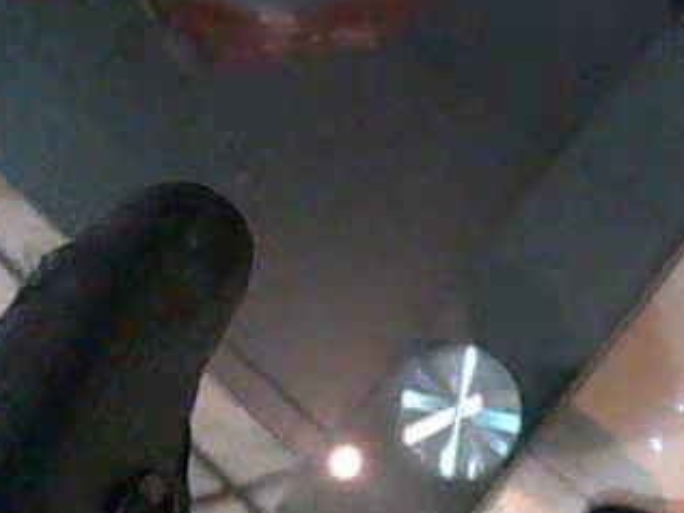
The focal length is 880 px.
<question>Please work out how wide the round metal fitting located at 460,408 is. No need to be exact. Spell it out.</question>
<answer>thirty-one millimetres</answer>
